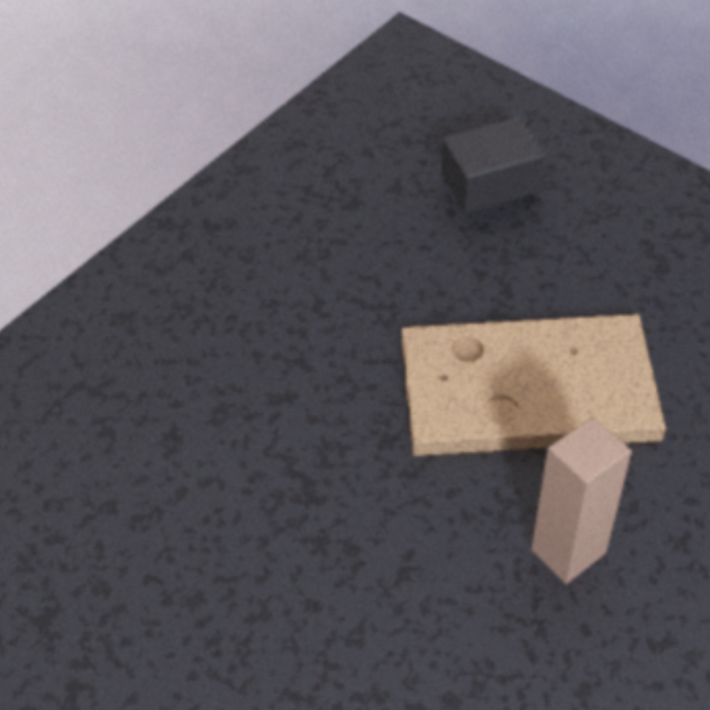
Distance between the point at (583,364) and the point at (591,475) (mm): 144
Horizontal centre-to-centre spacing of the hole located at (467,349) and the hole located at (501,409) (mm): 42
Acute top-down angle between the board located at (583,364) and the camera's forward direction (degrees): 88
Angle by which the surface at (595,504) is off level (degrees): 90
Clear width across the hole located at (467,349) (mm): 17
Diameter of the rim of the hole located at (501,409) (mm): 19
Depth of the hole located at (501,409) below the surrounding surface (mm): 4
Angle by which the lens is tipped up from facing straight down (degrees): 38
